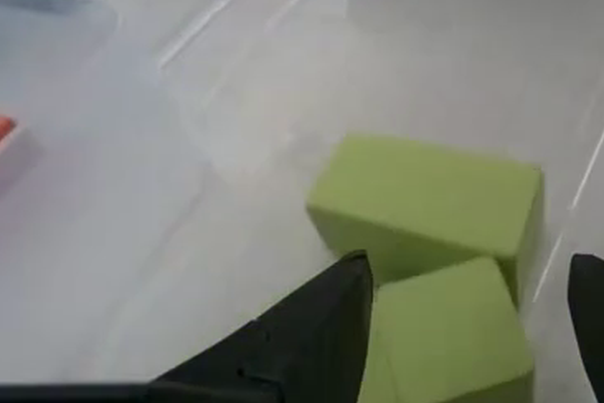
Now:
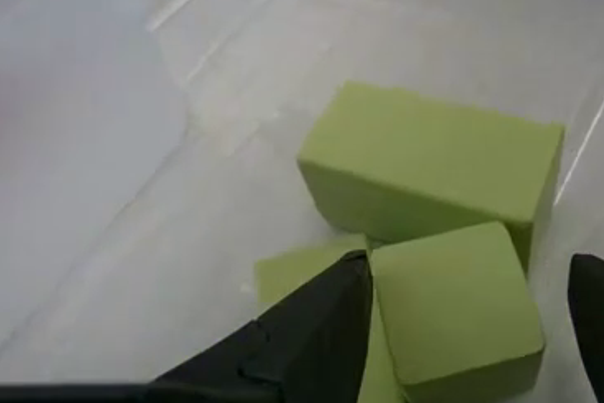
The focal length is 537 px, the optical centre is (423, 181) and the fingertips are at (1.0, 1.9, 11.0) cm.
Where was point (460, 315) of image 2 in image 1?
[455, 343]
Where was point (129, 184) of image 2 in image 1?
[155, 229]
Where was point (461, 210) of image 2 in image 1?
[455, 248]
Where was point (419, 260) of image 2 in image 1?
[419, 295]
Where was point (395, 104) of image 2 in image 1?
[392, 151]
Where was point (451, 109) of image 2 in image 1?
[443, 154]
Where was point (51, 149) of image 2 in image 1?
[87, 202]
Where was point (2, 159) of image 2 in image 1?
[46, 213]
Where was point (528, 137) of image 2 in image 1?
[511, 180]
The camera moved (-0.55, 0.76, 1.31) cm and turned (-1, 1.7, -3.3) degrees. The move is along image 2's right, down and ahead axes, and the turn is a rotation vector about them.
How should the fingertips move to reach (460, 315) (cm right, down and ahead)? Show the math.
In image 1: (455, 343)
Lens distortion: small
Corrected for the turn = (455, 343) rotated by (1, -1.7, 3.3) degrees = (430, 334)
Disparity in x = 430 - 460 = -30 px
Pixels from centre = 430 - 423 = 7 px
Depth = (focal length * move right - pixels from centre * move ahead) / disparity = (537 * (-0.55) - 7 * 1.31) / (-30) = (-295.35 - 9.17) / (-30) = -304.52 / (-30) = 10.2 cm
Right of the camera = (x - centre x) * depth / focal length = (460 - 423) * 10.2 / 537 = 0.7 cm
Down from the camera = (y - centre y) * depth / focal length = (315 - 181) * 10.2 / 537 = 2.5 cm
From the fingertips = (right, down, depth) - fingertips = (0.7, 2.5, 10.2) - (1.0, 1.9, 11.0) = (-0.3, 0.6, -0.8) cm
Is that point where the fingertips would close? yes
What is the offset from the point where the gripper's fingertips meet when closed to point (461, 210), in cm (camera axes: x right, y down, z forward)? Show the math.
In image 1: (455, 248)
Lens distortion: small
Corrected for the turn = (455, 248) rotated by (1, -1.7, 3.3) degrees = (435, 240)
Disparity in y = 240 - 210 = 30 px
Pixels from centre = 240 - 181 = 59 px
Depth = (focal length * move down - pixels from centre * move ahead) / disparity = (537 * 0.76 - 59 * 1.31) / 30 = (408.12 - 77.29) / 30 = 330.83 / 30 = 11.0 cm
Right of the camera = (x - centre x) * depth / focal length = (461 - 423) * 11.0 / 537 = 0.8 cm
Down from the camera = (y - centre y) * depth / focal length = (210 - 181) * 11.0 / 537 = 0.6 cm
From the fingertips = (right, down, depth) - fingertips = (0.8, 0.6, 11.0) - (1.0, 1.9, 11.0) = (-0.2, -1.3, 0.0) cm
Is that point where the fingertips would close? maybe
